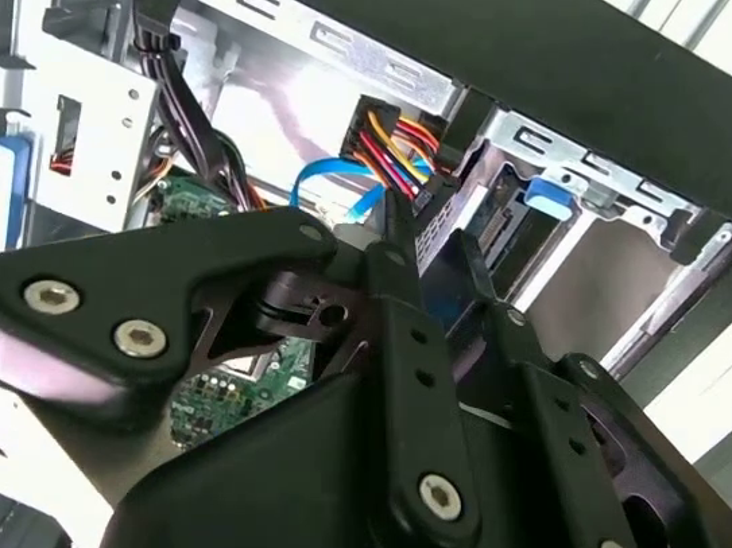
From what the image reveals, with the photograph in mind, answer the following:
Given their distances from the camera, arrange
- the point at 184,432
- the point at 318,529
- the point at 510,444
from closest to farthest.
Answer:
the point at 318,529, the point at 510,444, the point at 184,432

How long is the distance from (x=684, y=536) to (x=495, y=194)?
5.40 inches

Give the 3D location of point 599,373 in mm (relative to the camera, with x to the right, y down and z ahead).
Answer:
(54, 23, 122)

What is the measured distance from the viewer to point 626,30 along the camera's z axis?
0.472ft

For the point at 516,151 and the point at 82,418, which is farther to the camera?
the point at 516,151

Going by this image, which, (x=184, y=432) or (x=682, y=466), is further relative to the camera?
(x=184, y=432)

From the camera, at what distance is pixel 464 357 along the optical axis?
0.420ft

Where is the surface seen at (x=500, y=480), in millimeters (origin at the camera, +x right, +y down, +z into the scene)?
(21, 33, 84)

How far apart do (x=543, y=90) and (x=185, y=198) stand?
0.261 metres

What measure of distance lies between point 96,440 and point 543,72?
0.143 m

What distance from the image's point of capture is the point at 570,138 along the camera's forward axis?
16.1cm

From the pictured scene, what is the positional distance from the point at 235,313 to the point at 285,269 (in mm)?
13

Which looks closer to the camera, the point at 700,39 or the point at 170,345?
the point at 170,345

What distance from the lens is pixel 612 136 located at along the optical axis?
0.523 ft

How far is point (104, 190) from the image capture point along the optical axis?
18.9cm

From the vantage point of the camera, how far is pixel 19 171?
183mm

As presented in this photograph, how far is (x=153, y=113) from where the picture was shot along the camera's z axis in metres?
0.178

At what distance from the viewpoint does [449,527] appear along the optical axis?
0.063m

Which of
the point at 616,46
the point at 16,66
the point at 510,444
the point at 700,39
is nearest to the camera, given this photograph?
the point at 510,444

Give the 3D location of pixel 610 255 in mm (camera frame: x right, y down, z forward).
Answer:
(126, -10, 271)

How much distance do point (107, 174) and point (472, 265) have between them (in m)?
0.130

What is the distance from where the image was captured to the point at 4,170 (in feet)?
0.586
